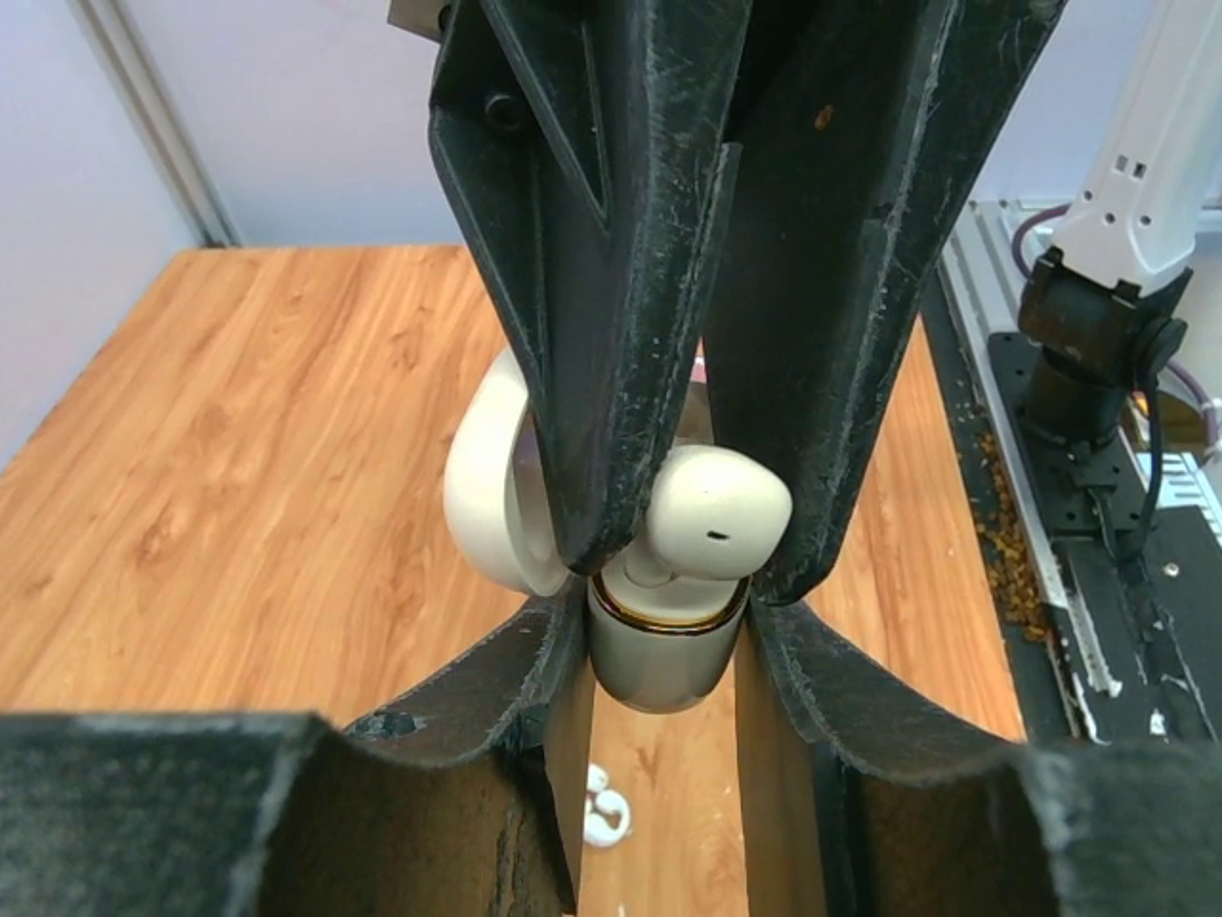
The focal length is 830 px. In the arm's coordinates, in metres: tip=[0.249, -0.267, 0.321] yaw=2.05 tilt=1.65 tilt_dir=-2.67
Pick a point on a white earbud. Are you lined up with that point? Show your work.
White earbud: pixel (716, 511)
Where the gripper would land if lowered vertically: (669, 562)
Offset right in the image ≈ 0.010 m
Offset up in the image ≈ -0.032 m (measured parallel to the ground, though from here the point appears above the landing spot)
Image right, in the arm's axes = (cos(yaw), sin(yaw)) = (cos(2.05), sin(2.05)) = (-0.461, 0.887)
Image up, in the arm's axes = (-sin(yaw), cos(yaw)) = (-0.887, -0.461)
Move = offset right · image right + offset up · image up = 0.010 · (-0.461, 0.887) + (-0.032) · (-0.887, -0.461) = (0.024, 0.024) m
Goal = tip + move = (0.249, -0.267) + (0.024, 0.024) = (0.273, -0.243) m
Distance to move = √(0.024² + 0.024²) = 0.034 m
Lined up (within 0.02 m)? 0.034 ≥ 0.02, so no
